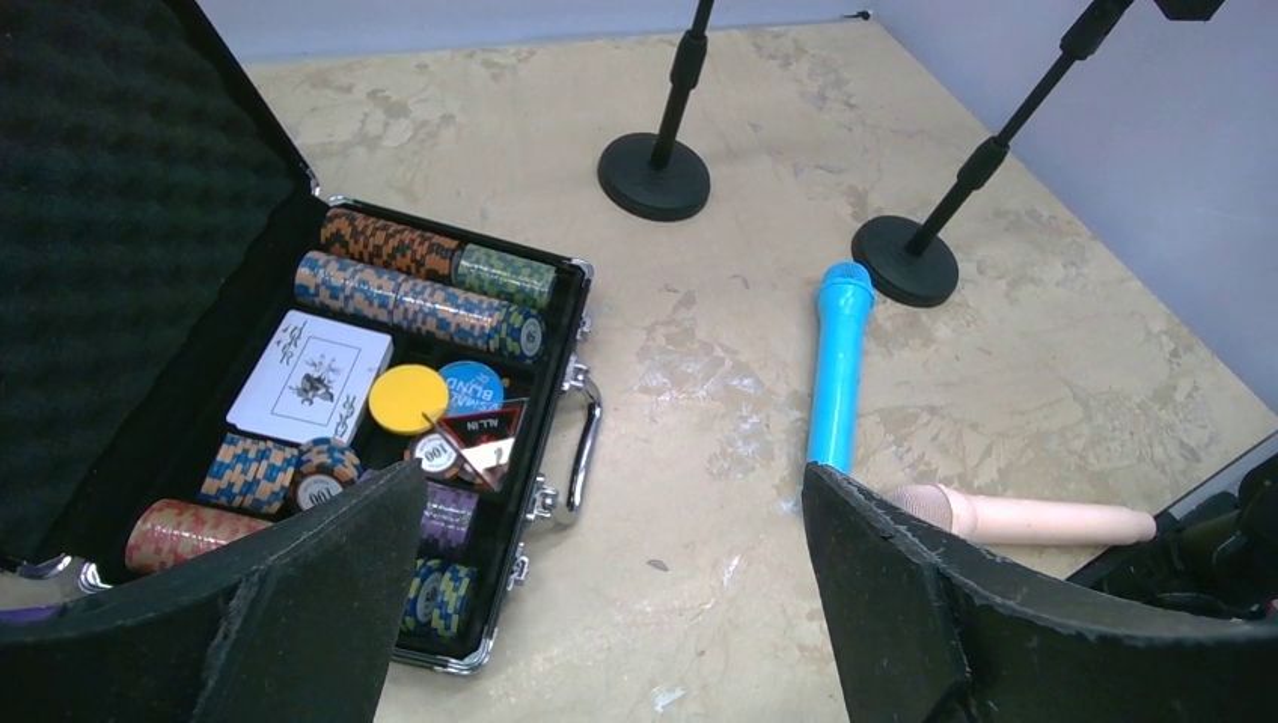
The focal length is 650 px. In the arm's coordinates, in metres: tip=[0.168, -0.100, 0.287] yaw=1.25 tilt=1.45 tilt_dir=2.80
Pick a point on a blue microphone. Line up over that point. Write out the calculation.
Blue microphone: at (844, 297)
Spot straight below the gripper: (530, 676)
Offset right in the image ≈ 0.228 m
Offset up in the image ≈ 0.291 m
Image right, in the arm's axes = (cos(yaw), sin(yaw)) = (cos(1.25), sin(1.25)) = (0.315, 0.949)
Image up, in the arm's axes = (-sin(yaw), cos(yaw)) = (-0.949, 0.315)
Move = offset right * image right + offset up * image up = 0.228 * (0.315, 0.949) + 0.291 * (-0.949, 0.315) = (-0.204, 0.308) m
Goal = tip + move = (0.168, -0.100) + (-0.204, 0.308) = (-0.036, 0.208) m
Length of the move = sqrt((-0.204)^2 + 0.308^2) = 0.369 m
Already lined up (within 0.02 m)? 0.369 >= 0.02, so no
